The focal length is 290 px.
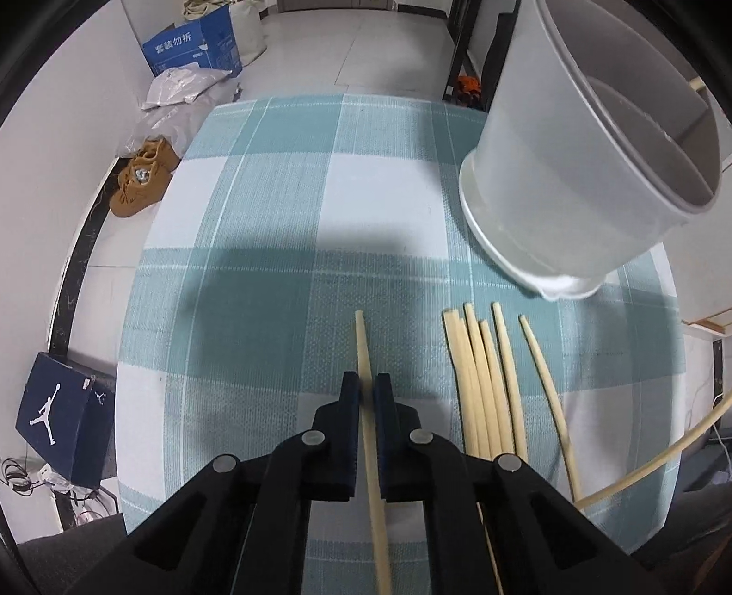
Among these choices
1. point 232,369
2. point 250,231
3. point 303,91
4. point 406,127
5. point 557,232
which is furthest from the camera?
point 303,91

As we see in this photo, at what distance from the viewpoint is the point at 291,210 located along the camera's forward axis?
0.15m

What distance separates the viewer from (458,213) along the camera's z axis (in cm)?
15.7

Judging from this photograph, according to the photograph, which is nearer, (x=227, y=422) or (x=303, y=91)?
(x=227, y=422)

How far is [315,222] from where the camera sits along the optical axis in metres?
0.15

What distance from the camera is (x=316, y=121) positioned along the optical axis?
178 millimetres

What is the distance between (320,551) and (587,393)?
16.9 centimetres

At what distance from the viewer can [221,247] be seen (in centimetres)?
14.2

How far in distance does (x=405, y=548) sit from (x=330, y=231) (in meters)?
0.17

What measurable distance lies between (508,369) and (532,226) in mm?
69

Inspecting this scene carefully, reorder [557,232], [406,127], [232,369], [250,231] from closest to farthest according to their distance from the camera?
[557,232]
[232,369]
[250,231]
[406,127]

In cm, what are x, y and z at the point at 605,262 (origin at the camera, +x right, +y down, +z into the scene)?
(10.7, -1.8, 9.3)

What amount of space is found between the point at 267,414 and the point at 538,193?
148mm

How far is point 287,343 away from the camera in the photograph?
128 mm

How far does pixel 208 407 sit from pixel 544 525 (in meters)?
0.14

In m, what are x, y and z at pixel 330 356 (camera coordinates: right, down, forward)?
(-0.016, 0.027, 0.127)

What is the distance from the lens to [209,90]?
25.90 inches

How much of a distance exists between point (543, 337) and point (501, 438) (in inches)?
2.34

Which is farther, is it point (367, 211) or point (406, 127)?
point (406, 127)

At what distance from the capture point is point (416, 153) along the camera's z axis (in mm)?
171

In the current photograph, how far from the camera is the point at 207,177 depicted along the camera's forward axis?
0.520 feet

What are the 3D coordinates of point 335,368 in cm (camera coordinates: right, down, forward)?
(-1.4, 3.2, 12.6)
